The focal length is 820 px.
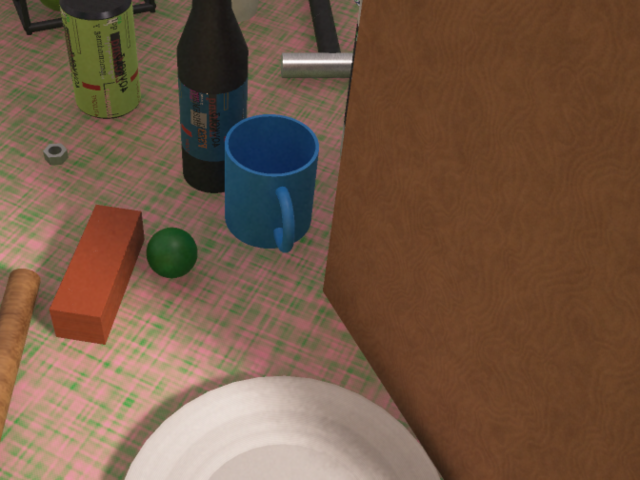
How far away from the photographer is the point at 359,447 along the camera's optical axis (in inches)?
23.32

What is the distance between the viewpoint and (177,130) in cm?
82.5

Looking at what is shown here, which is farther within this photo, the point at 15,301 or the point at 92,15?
the point at 92,15

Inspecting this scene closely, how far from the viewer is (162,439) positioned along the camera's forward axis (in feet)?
1.88

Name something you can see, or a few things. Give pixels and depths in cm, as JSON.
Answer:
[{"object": "ball", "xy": [171, 252], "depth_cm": 66.5}, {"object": "nut", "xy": [55, 154], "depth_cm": 77.2}, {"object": "mug", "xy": [268, 191], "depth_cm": 67.7}, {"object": "block", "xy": [98, 275], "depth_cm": 64.4}]

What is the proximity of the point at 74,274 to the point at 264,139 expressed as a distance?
0.676 ft

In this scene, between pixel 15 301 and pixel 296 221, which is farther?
pixel 296 221

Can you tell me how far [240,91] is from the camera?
69.9cm

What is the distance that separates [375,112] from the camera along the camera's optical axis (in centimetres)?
52.3

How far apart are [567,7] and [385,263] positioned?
10.28 inches

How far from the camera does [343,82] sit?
0.90m

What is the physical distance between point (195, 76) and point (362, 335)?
25.1 centimetres

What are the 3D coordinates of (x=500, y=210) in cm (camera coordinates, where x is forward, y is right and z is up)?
(43.2, 9.4, 1.6)

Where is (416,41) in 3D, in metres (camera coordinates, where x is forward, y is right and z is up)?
(0.457, 0.053, 0.110)

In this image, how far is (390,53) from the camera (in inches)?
19.11

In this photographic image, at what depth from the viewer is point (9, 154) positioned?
0.78 metres

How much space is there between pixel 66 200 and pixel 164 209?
9.0 centimetres
